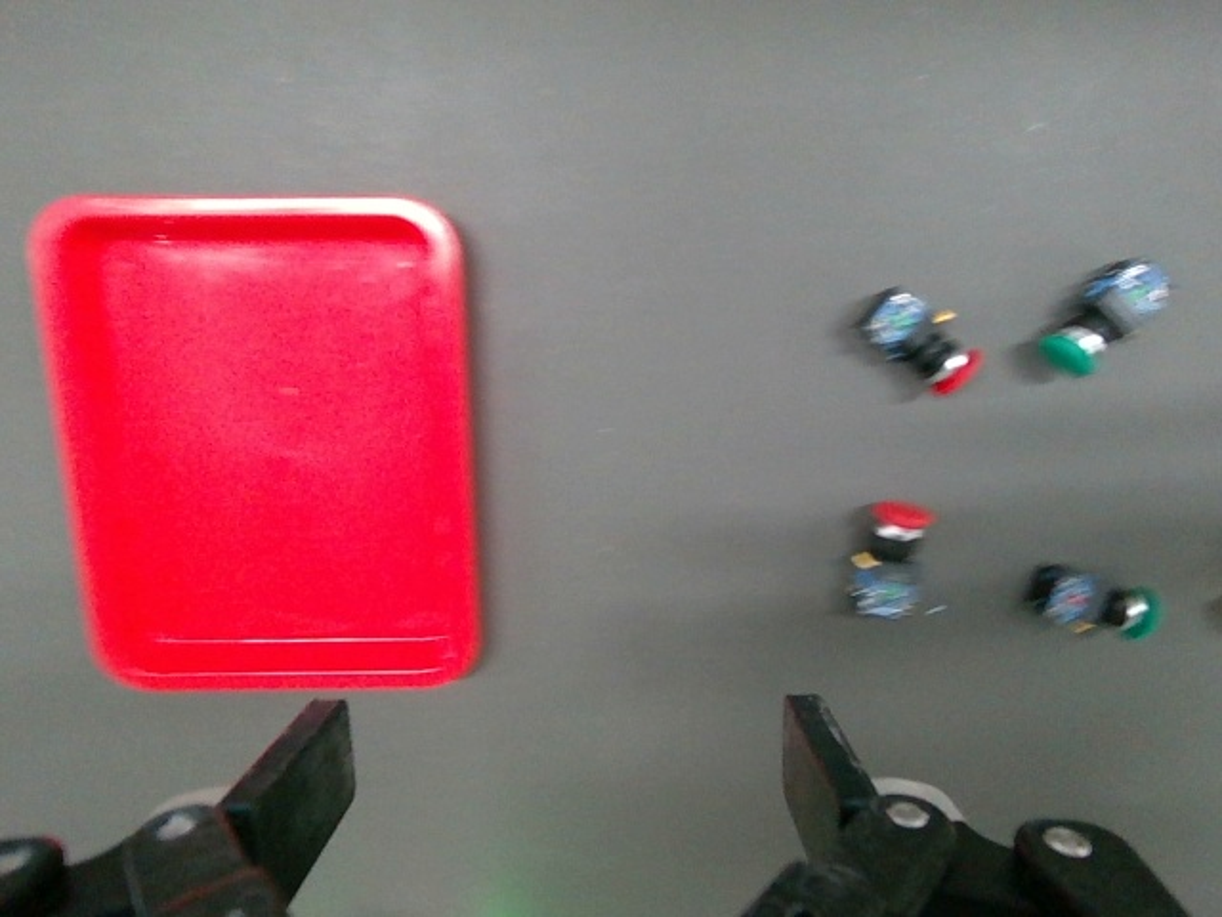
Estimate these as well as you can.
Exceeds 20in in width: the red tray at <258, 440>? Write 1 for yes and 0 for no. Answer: 0
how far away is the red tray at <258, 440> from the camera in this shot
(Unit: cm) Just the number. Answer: 51.4
